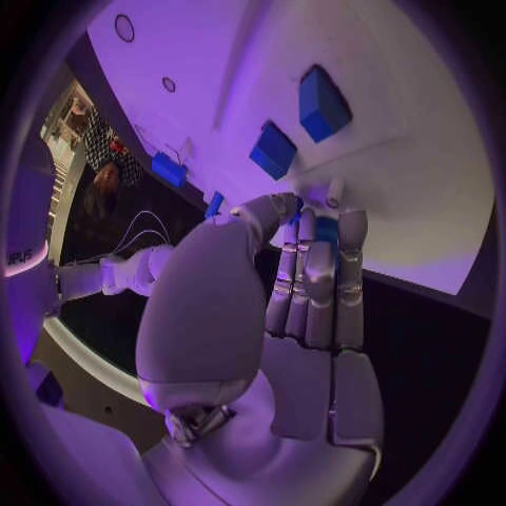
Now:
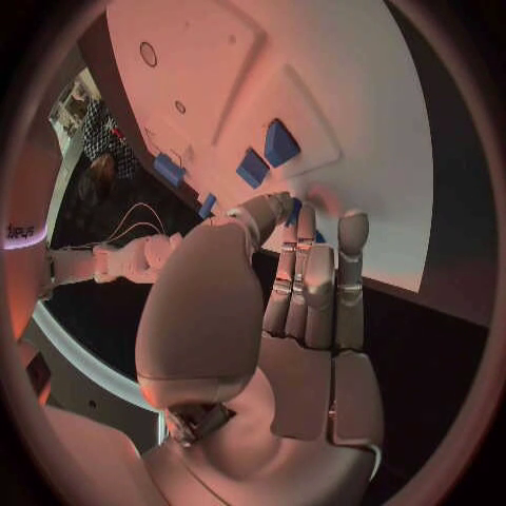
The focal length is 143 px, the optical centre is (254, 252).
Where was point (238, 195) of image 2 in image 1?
[251, 190]
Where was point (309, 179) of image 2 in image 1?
[354, 163]
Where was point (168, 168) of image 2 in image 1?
[167, 168]
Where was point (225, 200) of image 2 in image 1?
[234, 198]
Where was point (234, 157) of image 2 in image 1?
[245, 140]
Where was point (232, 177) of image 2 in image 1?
[243, 168]
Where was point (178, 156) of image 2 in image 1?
[175, 152]
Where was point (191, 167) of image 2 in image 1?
[192, 162]
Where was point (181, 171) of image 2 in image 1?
[182, 169]
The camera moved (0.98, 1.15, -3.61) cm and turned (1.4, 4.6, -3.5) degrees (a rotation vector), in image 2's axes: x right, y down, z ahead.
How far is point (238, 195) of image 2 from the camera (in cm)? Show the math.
Match in image 1: (251, 190)
Lens distortion: too large to triangulate
Depth ~ 20.3 cm
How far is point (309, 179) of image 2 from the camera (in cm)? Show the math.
Match in image 1: (354, 163)
Lens distortion: too large to triangulate
Depth ~ 10.6 cm
